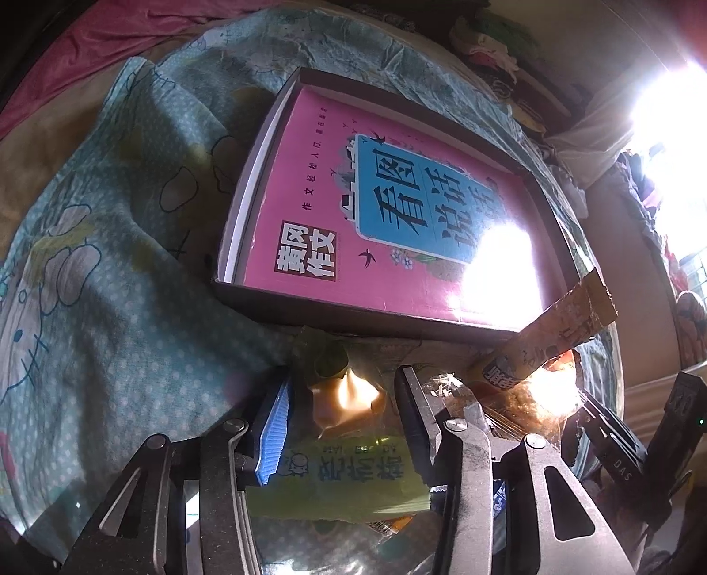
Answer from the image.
Input: is the pink book at (376, 199) nearer to camera compared to the tan stick packet at (561, 327)
Output: No
Input: Measured from the camera, is the green-and-yellow snack packet at (348, 473) farther than point (570, 371)?
Output: No
Input: From this vantage point, how far off is the shallow dark box at (309, 309) in m? A rough figure will do. Reply in plain English.
Output: The shallow dark box at (309, 309) appears at a camera distance of 0.10 m.
Input: What's the range from the camera to point (568, 210) in m? A rough figure will do. Reply in plain English.
Output: Along the camera's viewing axis, point (568, 210) is 0.40 m out.
Input: State how much farther from the camera point (455, 285) is than point (505, 336). [m] A rough figure will do. Reply in plain English.
Output: The distance from the camera to point (455, 285) minus the distance to point (505, 336) comes out to 0.04 m.
